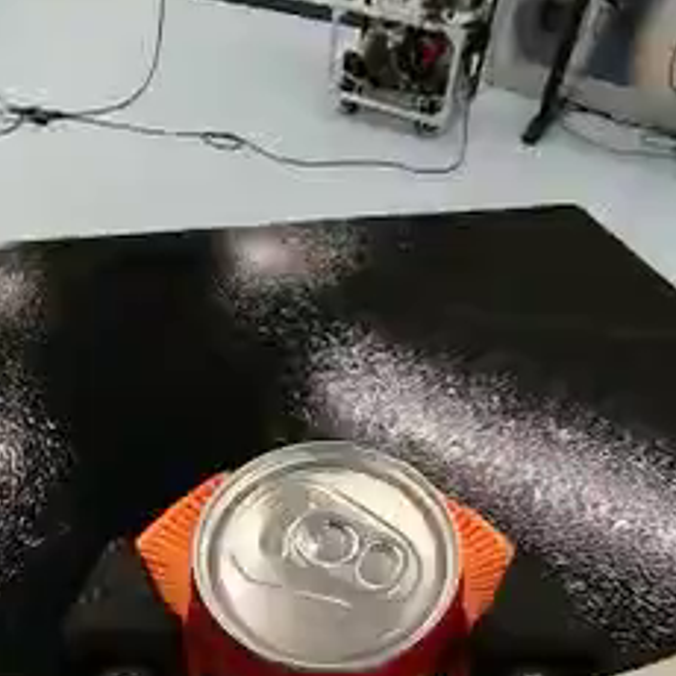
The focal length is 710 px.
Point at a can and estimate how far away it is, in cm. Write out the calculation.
Position in the image: (354, 545)
Opposite edges: (203, 649), (461, 630)
Apparent size = sqrt((461 - 203)**2 + (649 - 630)**2) = 259 px
Real size ~ 5.2 cm
Distance = focal length * real size / apparent size = 710 * 5.2 / 259 = 14.3 cm
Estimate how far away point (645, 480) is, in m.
0.345
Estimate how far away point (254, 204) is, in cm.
221.9
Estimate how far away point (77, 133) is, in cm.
242.6
